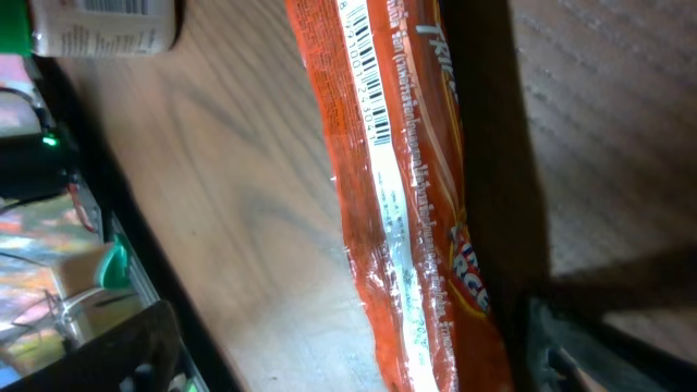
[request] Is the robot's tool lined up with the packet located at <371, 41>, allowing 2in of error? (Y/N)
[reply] N
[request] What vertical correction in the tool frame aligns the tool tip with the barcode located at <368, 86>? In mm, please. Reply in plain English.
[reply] The gripper's vertical error to the barcode located at <368, 86>, expressed in its own frame, is 60mm up.
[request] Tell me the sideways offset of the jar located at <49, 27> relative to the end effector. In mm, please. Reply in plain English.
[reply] Lining my fingers up with the jar located at <49, 27> takes a sideways move of 125mm left.
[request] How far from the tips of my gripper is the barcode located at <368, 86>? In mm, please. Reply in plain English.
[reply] The barcode located at <368, 86> lies roughly 61mm from the fingertips.
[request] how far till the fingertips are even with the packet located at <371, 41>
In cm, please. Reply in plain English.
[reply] For the fingertips to be even with the packet located at <371, 41>, the arm must advance 1cm.
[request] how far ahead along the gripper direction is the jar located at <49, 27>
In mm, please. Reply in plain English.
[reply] The approach depth from the fingertips to the jar located at <49, 27> is about 90mm.
